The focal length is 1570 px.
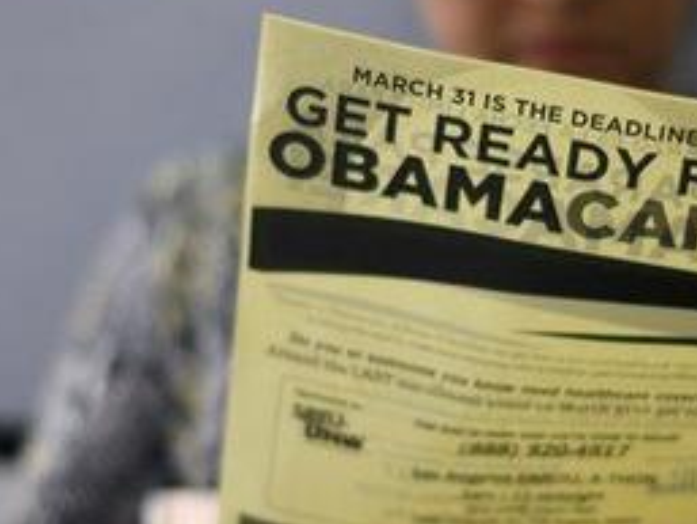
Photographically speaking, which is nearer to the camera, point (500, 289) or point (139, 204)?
point (500, 289)

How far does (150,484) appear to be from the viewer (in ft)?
2.81

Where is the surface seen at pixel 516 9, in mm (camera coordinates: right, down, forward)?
(79, -118, 726)

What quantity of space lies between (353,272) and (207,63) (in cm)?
55

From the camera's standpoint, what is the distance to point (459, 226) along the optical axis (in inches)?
21.0

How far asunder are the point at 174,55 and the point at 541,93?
23.7 inches

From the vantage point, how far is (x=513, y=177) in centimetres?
53

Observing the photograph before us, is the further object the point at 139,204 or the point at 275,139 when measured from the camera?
the point at 139,204

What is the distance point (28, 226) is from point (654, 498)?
2.12 ft

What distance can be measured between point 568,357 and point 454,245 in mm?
56

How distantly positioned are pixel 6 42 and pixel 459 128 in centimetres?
68

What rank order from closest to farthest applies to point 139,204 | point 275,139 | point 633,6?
point 275,139
point 633,6
point 139,204

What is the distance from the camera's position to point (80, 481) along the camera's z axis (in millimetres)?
846

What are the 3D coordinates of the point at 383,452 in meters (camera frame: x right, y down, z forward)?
(0.01, 0.07, 0.57)

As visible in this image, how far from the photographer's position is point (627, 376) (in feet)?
1.80

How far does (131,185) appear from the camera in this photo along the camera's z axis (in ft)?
3.62

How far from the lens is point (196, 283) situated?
879mm

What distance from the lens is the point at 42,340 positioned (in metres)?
1.12

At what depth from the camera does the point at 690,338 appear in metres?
0.54

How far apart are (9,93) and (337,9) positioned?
268 mm

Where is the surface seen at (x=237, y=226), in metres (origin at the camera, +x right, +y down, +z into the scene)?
(-0.06, -0.02, 0.88)

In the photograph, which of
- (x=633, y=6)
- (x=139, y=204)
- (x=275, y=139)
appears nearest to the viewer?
(x=275, y=139)

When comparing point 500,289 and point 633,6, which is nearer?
point 500,289
